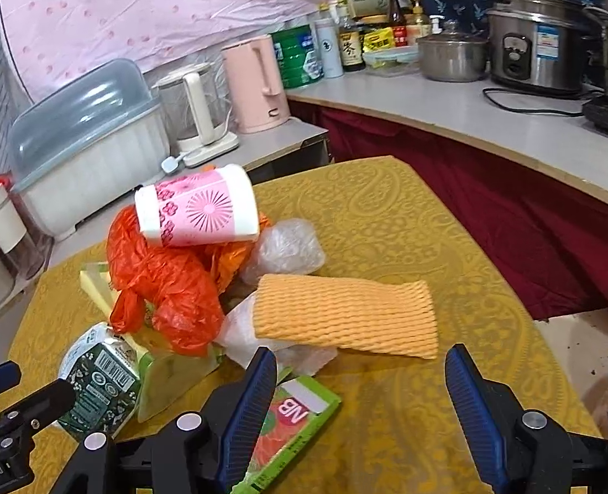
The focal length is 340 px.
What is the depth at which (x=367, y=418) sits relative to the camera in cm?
20.4

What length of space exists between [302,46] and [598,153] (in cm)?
78.1

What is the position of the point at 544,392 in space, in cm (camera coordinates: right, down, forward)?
(16.1, 9.9, 17.5)

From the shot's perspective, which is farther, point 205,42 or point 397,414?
point 205,42

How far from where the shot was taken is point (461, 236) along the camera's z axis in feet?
1.057

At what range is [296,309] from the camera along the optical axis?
0.224m

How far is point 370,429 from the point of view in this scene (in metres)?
0.198

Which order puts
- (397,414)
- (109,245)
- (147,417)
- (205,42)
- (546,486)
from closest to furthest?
(546,486) < (397,414) < (147,417) < (109,245) < (205,42)

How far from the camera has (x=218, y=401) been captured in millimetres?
87

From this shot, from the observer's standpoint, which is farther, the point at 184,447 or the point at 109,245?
the point at 109,245

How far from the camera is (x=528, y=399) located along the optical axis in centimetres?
17.6

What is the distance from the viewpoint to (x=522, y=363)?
198 mm

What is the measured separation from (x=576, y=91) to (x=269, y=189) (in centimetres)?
69.6

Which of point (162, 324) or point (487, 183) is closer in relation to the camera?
point (162, 324)

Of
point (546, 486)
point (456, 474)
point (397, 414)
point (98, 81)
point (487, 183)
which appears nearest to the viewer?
point (546, 486)

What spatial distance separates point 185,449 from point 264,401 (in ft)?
0.126

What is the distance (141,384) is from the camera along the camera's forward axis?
0.208m

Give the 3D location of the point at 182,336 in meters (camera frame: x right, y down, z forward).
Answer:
(-0.079, 0.055, 0.204)

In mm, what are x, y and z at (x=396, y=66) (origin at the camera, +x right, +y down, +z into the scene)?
(223, -480, 790)

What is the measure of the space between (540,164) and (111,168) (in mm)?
780

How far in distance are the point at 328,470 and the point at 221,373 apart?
0.119 meters

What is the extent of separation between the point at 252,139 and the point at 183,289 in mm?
649

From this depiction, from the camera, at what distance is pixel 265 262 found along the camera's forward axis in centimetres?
28.8
